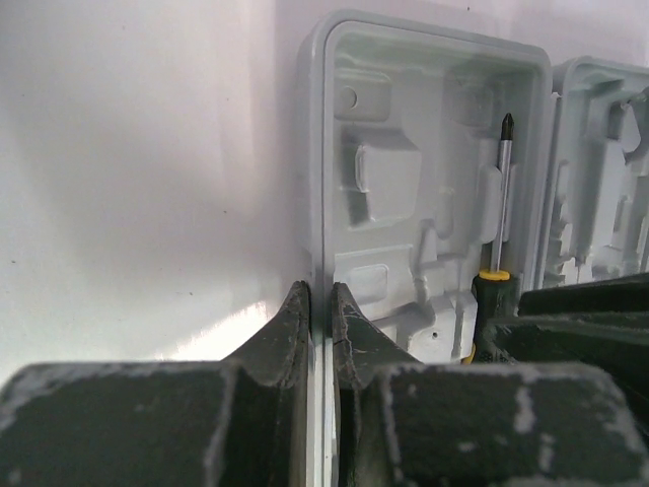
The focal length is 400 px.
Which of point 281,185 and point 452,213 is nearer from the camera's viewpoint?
point 281,185

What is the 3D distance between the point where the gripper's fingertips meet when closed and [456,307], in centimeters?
7.6

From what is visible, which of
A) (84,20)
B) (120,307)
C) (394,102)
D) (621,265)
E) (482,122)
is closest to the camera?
(84,20)

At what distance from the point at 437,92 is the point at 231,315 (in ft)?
0.402

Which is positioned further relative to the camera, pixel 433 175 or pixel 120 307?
pixel 433 175

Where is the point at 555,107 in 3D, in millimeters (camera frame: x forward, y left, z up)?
(186, -109, 65)

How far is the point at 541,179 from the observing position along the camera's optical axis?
18.3cm

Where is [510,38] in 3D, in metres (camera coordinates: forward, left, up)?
(0.189, -0.089, 0.100)

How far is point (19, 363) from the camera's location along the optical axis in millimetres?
119

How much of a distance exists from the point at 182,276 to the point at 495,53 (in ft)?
0.485

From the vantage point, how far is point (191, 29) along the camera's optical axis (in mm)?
122

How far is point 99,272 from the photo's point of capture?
12.4 centimetres

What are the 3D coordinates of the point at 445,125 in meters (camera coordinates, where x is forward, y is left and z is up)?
(0.170, -0.051, 0.052)

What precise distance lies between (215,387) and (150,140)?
10.8 cm

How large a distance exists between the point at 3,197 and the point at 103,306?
4.2 centimetres

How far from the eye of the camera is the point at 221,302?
0.146 metres

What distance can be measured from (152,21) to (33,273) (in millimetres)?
83

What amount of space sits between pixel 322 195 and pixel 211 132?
0.043m

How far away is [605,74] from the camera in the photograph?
19.8cm

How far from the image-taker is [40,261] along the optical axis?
0.379ft

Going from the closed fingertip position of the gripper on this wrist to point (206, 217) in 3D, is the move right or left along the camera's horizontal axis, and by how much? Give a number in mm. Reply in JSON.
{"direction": "left", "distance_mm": 40}

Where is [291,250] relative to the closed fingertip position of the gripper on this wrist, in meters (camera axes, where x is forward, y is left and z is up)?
(0.004, 0.012, 0.016)

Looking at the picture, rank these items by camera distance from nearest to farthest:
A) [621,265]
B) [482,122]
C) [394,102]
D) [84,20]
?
[84,20], [394,102], [482,122], [621,265]

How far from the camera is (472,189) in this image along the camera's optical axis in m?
0.185

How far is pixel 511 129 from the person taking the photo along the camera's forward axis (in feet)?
0.585

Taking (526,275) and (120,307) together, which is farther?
(526,275)

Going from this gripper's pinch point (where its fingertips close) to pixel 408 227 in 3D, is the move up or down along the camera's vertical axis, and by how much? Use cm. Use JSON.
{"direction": "up", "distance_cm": 2.6}
